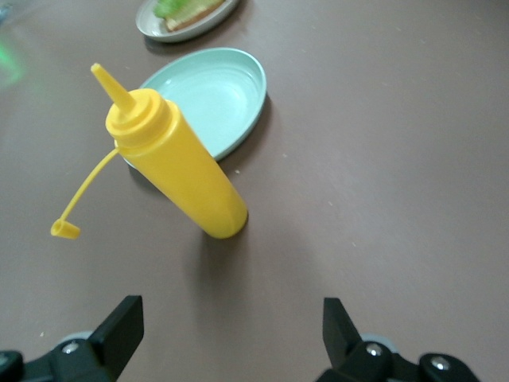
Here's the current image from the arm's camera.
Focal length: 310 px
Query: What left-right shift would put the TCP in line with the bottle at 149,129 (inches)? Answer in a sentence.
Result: Laterally, the bottle at 149,129 lies away from the gripper tips by 2.0 inches left.
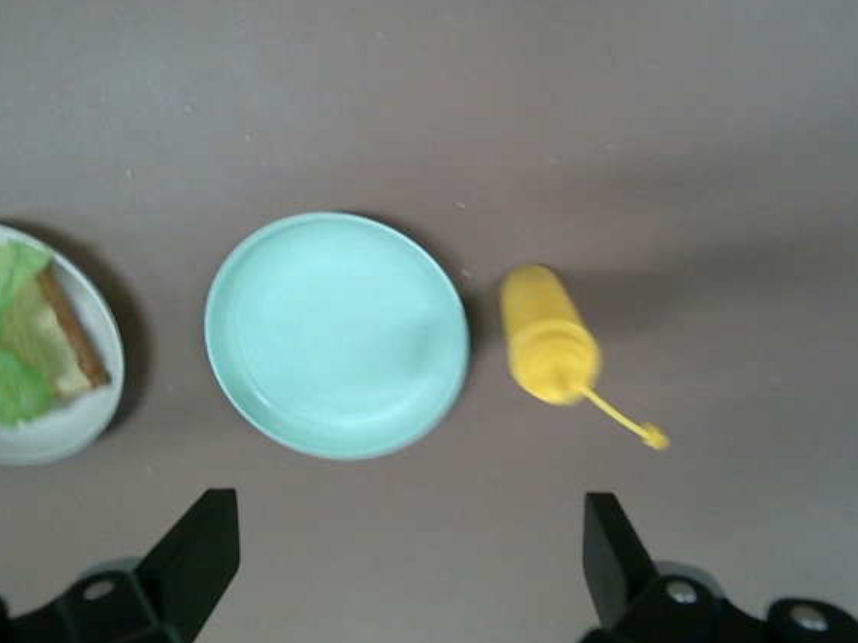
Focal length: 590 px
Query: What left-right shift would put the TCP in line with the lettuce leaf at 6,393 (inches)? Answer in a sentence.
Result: Laterally, the lettuce leaf at 6,393 lies away from the gripper tips by 13.3 inches left.
